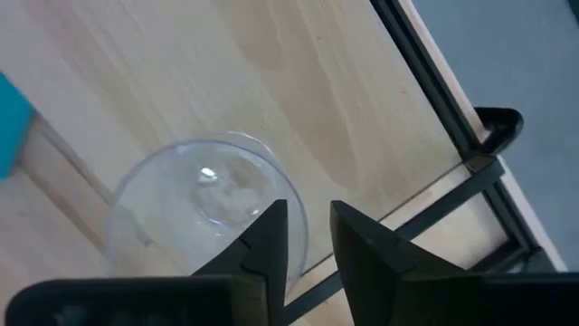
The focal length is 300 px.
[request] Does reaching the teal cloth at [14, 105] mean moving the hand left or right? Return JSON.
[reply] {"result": "left"}
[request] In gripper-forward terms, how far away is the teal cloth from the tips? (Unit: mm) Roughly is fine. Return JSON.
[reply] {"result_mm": 195}
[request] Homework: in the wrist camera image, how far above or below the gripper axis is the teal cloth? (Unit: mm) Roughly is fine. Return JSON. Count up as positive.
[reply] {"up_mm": 7}
